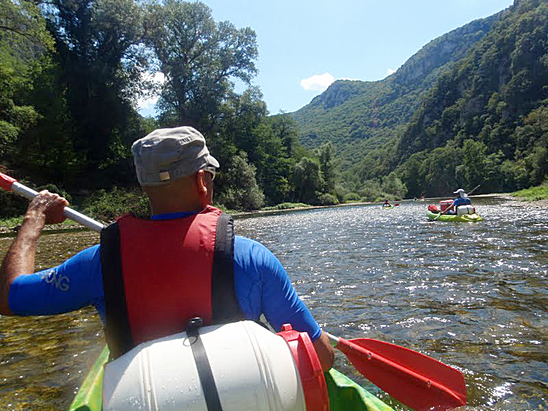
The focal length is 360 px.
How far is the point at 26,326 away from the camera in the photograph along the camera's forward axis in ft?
16.0

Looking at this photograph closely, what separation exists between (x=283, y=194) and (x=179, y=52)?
73.7 ft

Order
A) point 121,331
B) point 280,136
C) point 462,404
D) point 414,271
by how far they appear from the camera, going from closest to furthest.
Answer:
point 121,331 < point 462,404 < point 414,271 < point 280,136

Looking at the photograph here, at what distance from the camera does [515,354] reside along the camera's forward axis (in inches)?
140

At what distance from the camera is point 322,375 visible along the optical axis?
1.27 meters

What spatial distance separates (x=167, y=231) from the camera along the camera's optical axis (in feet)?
4.71

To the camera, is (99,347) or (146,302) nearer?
(146,302)

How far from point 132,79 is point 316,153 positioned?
36.2m

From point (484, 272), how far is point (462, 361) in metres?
3.93

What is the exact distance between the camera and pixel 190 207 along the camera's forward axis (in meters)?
1.58

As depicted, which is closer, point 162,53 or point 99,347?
point 99,347

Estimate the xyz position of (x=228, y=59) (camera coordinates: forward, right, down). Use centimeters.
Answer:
(3416, -428, -1367)

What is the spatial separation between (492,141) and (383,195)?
24.1 meters

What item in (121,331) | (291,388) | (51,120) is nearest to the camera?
(291,388)

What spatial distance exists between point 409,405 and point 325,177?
57.2 m

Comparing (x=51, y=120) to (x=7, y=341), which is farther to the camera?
(x=51, y=120)

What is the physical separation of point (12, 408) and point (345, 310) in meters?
3.84

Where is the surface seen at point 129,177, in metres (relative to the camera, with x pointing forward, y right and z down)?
(30.05, -11.97, -2.29)

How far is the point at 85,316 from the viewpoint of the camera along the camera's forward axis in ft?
17.4

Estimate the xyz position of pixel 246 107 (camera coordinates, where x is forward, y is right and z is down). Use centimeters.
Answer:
(3775, -288, -1020)

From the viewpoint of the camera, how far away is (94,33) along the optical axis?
99.5 feet

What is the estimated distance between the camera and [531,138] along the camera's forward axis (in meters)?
61.9

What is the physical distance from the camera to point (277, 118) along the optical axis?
2432 inches
